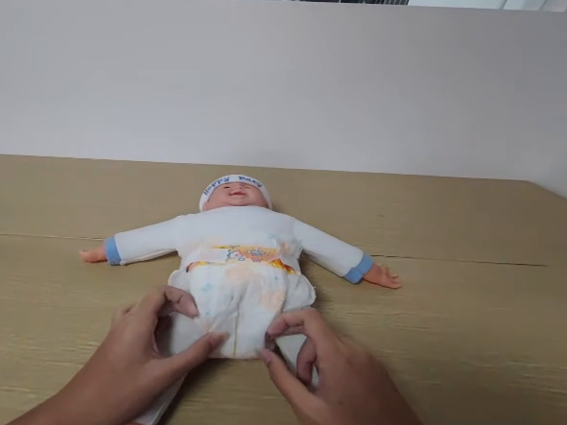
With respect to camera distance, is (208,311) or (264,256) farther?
(264,256)

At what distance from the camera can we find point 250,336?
0.337 metres

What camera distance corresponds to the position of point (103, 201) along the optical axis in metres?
0.866

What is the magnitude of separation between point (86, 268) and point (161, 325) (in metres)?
0.207

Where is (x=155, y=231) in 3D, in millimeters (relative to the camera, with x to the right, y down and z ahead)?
(-193, 39, 446)

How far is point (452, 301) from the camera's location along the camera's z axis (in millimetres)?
521

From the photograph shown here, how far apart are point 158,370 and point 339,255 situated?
29.5 cm

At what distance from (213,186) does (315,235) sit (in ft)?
0.626

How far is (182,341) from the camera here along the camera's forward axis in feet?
1.053

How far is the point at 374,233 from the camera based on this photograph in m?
0.674

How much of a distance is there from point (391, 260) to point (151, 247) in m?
0.410

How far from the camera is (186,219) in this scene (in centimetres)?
46.1

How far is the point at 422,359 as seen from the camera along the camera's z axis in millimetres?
428

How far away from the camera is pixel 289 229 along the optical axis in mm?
476

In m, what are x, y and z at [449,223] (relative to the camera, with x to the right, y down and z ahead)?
(0.334, 0.021, 0.763)

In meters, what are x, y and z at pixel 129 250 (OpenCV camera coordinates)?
(-0.227, 0.076, 0.433)

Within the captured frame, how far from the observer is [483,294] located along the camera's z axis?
0.549 meters

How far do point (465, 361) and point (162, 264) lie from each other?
384 mm

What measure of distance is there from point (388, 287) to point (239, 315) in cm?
25.2

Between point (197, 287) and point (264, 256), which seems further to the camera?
point (264, 256)
